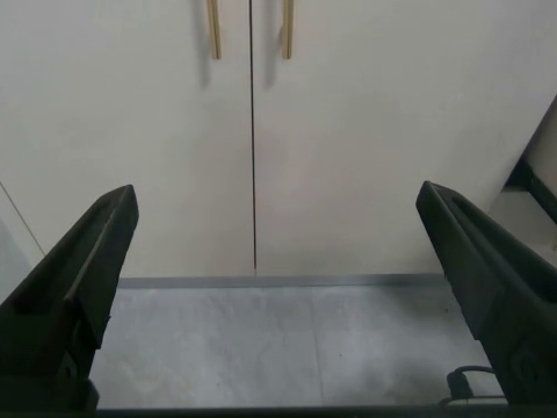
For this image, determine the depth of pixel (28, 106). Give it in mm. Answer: 471 mm
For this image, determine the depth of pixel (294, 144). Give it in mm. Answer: 540 mm
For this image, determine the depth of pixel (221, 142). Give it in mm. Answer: 529 mm
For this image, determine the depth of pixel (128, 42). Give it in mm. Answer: 425 mm
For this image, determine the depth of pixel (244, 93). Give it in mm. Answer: 479 mm
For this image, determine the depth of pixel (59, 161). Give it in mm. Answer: 535 mm
